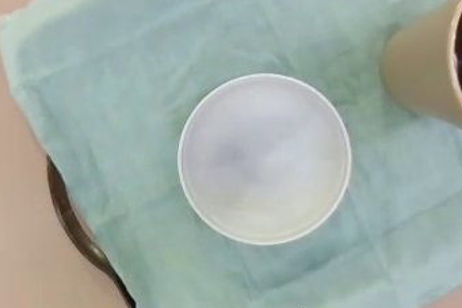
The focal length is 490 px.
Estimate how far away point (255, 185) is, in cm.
35.9
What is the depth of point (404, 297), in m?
0.394
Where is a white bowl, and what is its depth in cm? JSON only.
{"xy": [263, 159], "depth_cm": 35.5}
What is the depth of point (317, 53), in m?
0.353
